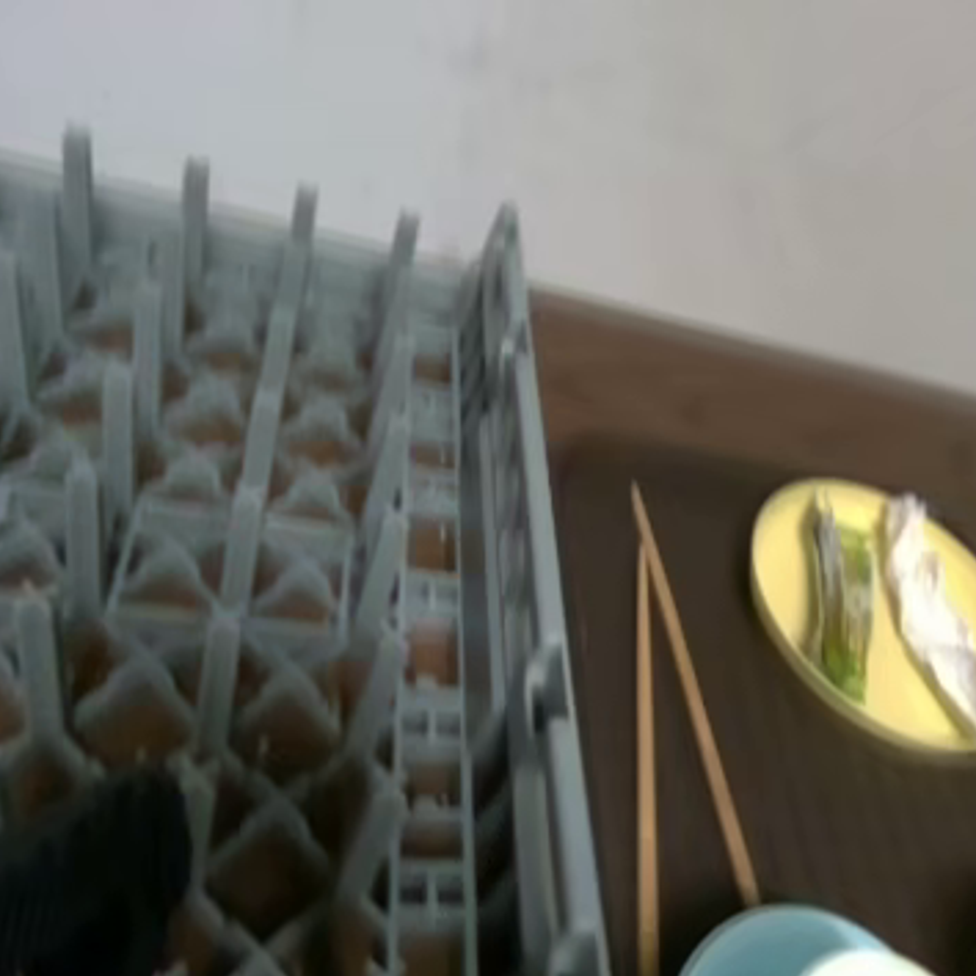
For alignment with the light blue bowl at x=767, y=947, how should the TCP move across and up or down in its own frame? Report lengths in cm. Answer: Go 6.1 cm to the right and 21.2 cm down.
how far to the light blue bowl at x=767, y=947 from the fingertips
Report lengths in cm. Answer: That's about 26.4 cm.
